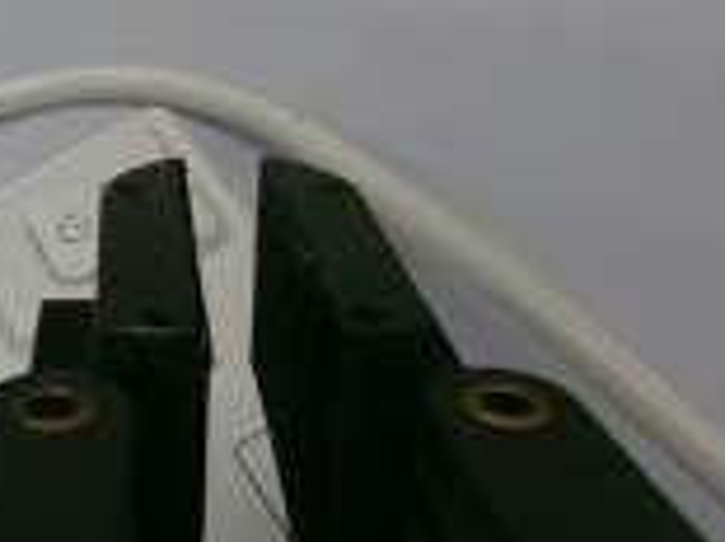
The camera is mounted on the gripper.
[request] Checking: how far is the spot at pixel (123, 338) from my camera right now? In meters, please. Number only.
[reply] 0.075
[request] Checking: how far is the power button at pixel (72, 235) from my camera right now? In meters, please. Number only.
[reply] 0.154
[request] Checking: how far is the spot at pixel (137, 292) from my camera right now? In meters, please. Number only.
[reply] 0.081
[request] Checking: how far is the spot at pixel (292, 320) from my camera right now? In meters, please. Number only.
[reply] 0.089
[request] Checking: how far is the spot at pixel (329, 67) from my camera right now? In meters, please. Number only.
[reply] 0.206
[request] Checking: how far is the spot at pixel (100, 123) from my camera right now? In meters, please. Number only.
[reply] 0.199
